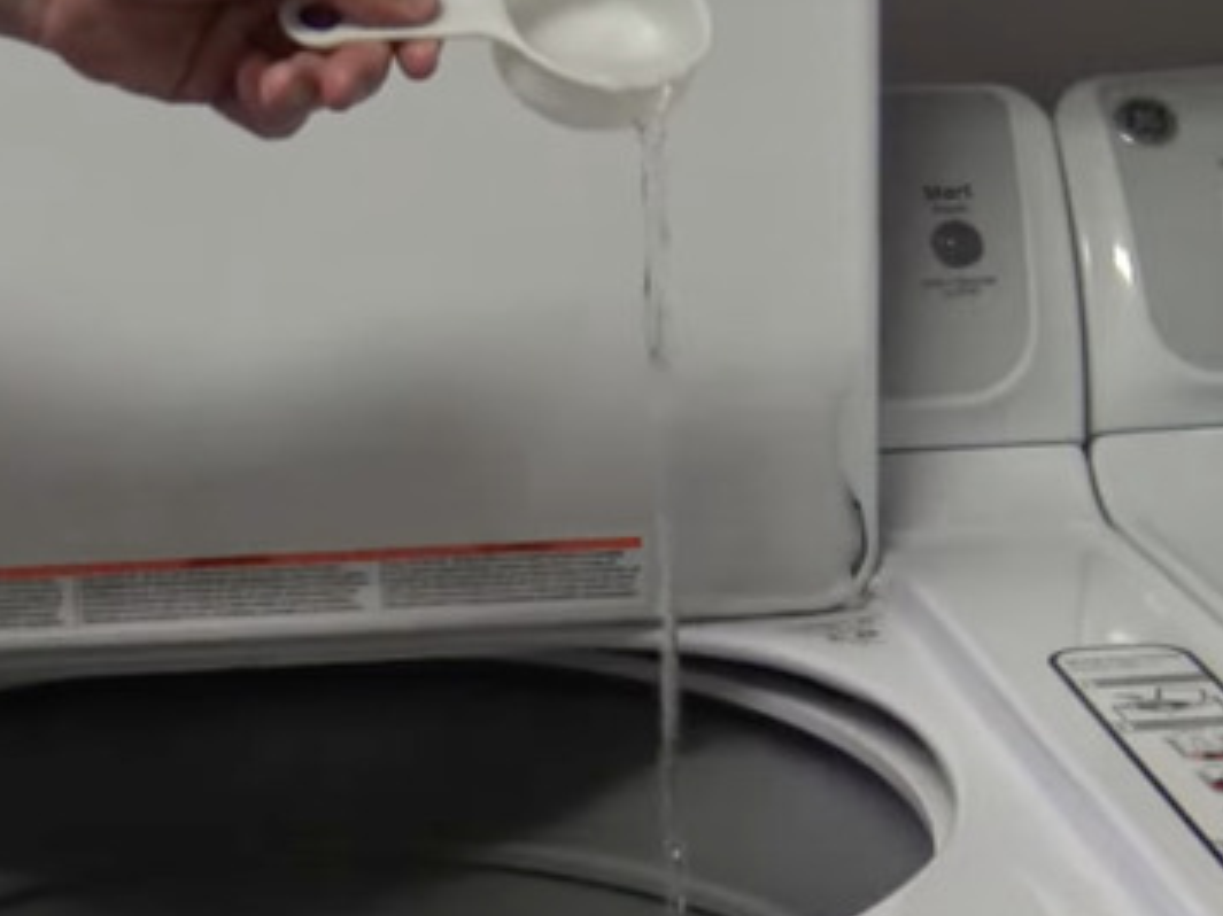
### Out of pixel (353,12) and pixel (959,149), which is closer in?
pixel (353,12)

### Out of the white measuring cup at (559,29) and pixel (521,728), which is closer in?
the white measuring cup at (559,29)

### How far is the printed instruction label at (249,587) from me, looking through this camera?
about 1.44 meters

